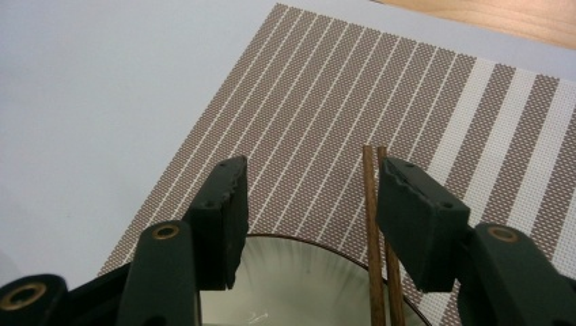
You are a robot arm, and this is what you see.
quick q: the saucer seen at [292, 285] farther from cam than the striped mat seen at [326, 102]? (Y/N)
N
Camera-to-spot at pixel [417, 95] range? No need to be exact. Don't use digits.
Nineteen centimetres
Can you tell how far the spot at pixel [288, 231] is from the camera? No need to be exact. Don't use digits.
Seventeen centimetres
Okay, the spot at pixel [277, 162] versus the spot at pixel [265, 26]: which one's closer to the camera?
The spot at pixel [277, 162]
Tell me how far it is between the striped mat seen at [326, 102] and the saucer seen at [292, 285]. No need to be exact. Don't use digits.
Twelve centimetres
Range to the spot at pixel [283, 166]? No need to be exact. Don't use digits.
Nineteen centimetres
